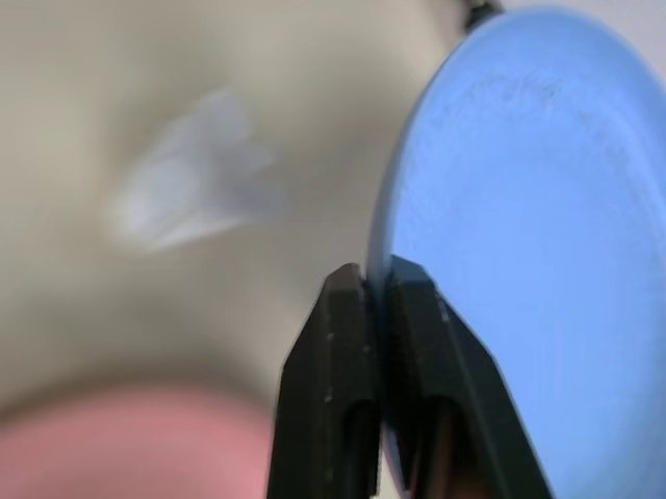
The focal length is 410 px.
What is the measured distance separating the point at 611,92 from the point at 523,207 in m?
0.079

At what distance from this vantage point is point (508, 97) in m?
0.143

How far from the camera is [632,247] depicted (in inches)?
7.22

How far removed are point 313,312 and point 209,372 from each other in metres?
0.126

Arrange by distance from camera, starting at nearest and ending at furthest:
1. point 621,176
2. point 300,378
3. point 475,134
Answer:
point 300,378
point 475,134
point 621,176

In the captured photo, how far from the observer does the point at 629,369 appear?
0.168 meters

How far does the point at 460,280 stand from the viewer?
12.4cm

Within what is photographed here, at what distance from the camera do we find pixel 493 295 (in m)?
0.130

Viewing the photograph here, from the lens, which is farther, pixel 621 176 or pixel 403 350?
pixel 621 176

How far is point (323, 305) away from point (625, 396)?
16.0 centimetres

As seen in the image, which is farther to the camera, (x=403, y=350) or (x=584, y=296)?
(x=584, y=296)

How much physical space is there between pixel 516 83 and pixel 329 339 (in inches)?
4.94

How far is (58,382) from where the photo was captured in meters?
0.147

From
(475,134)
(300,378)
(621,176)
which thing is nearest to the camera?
(300,378)

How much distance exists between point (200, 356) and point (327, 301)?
126mm

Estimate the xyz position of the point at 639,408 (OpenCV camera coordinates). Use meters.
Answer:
(0.128, 0.065, 0.166)

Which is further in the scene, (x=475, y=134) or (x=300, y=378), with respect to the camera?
(x=475, y=134)

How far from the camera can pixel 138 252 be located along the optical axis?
0.573 feet

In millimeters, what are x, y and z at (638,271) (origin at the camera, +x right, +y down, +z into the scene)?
(141, 10, 184)

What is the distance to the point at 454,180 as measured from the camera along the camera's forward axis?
0.131 m

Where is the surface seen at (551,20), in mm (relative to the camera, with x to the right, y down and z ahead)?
(79, -81, 143)

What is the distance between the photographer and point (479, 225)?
134mm

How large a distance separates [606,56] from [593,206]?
6.2 cm
